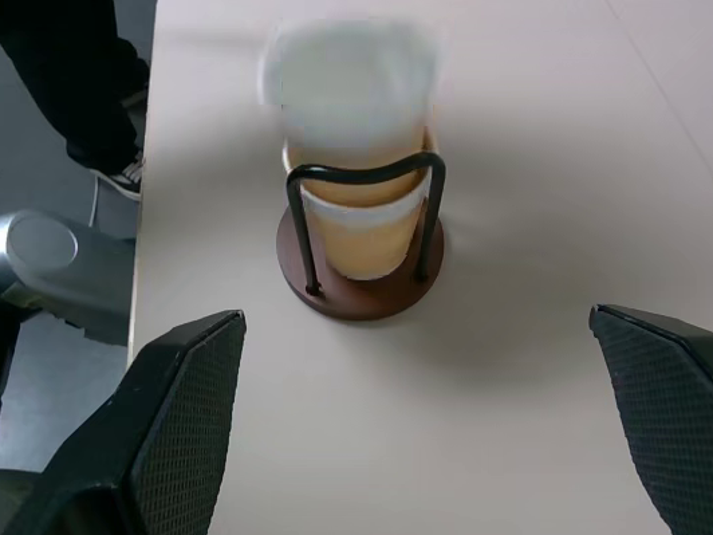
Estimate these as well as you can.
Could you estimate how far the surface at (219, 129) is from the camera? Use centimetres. In camera coordinates, the surface at (219, 129) has a depth of 37.3 centimetres.
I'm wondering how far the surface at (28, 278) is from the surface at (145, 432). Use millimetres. The surface at (145, 432) and the surface at (28, 278) sit about 420 millimetres from each other.
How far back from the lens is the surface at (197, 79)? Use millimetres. The camera is separated from the surface at (197, 79) by 397 millimetres.
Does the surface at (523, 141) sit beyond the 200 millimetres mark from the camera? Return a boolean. True
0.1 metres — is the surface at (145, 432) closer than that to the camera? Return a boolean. True
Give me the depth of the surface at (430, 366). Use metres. From the lens, the surface at (430, 366) is about 0.292 metres away.
